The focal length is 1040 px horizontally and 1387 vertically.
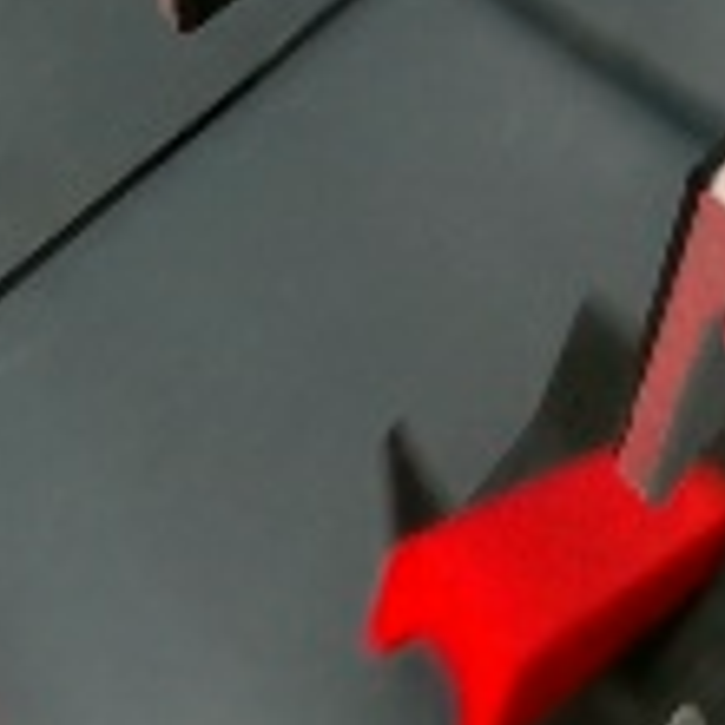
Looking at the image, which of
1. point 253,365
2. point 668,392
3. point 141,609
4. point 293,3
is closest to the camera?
point 668,392

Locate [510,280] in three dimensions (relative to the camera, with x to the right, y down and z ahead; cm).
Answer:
(6.3, -2.6, 44.1)

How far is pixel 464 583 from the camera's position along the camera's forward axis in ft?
0.813

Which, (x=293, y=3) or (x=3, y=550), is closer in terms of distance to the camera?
(x=3, y=550)

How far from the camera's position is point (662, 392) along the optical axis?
12.5 cm

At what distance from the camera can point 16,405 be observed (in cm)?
43.0

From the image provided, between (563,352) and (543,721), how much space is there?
4.41 inches

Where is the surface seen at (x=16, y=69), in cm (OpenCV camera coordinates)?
(-15.4, -9.8, 45.8)

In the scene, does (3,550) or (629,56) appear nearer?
(3,550)

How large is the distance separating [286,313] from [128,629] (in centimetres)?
12.4

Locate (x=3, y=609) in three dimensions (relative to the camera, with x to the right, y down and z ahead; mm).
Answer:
(-134, 69, 382)

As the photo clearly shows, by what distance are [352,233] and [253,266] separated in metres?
0.045

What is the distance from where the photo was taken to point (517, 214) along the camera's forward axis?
46.0 centimetres

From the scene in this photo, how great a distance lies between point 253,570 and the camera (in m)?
0.382

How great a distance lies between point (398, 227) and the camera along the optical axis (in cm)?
46.2

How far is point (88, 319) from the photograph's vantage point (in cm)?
45.0

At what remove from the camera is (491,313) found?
43.3 centimetres

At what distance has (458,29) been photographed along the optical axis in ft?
1.726

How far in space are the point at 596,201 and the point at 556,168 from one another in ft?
0.076

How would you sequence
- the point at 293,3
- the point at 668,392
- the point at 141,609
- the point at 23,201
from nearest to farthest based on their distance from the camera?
1. the point at 668,392
2. the point at 141,609
3. the point at 23,201
4. the point at 293,3

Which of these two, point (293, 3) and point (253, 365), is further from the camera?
point (293, 3)

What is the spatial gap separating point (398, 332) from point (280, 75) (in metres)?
0.144

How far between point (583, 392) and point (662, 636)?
74mm
